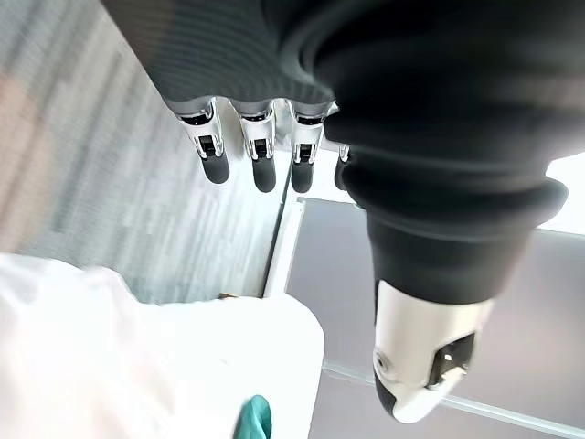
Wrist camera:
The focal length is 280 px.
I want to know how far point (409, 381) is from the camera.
Approximately 3.6 in.

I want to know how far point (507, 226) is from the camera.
Approximately 2.4 in.

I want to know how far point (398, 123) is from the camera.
Approximately 2.2 in.

